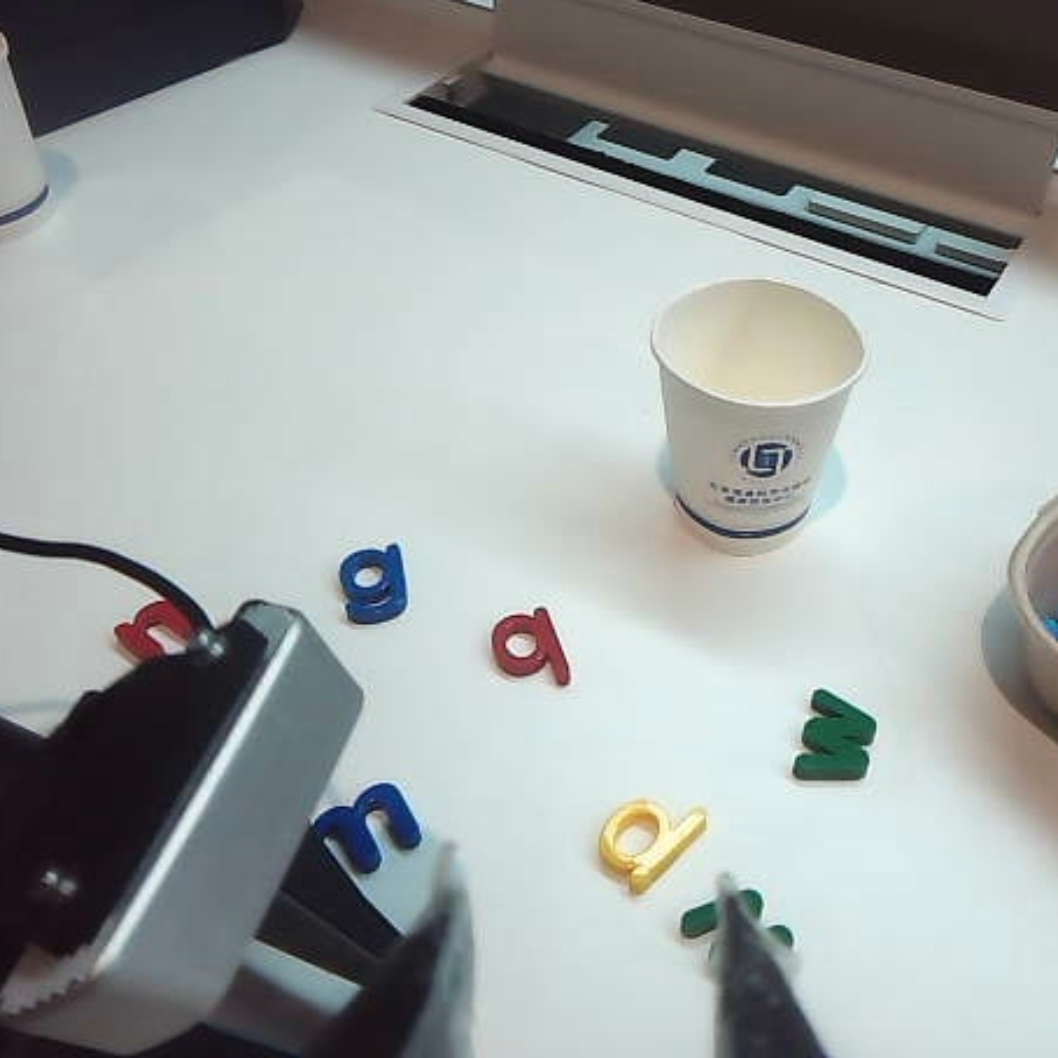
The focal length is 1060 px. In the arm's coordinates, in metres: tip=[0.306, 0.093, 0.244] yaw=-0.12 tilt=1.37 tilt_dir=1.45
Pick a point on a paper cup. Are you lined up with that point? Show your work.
Paper cup: at (760, 418)
Where the gripper would land, going straight down: below the image
Gap right in the image ≈ 0.034 m
Gap up in the image ≈ 0.229 m
Image right, in the arm's axes = (cos(yaw), sin(yaw)) = (cos(-0.12), sin(-0.12)) = (0.993, -0.120)
Image up, in the arm's axes = (-sin(yaw), cos(yaw)) = (0.120, 0.993)
Move = gap right × image right + gap up × image up = 0.034 × (0.993, -0.120) + 0.229 × (0.120, 0.993) = (0.061, 0.223) m
Target = tip + move = (0.306, 0.093) + (0.061, 0.223) = (0.367, 0.316) m
Distance to move = √(0.061² + 0.223²) = 0.231 m
Lined up (within 0.02 m)? 0.231 ≥ 0.02, so no
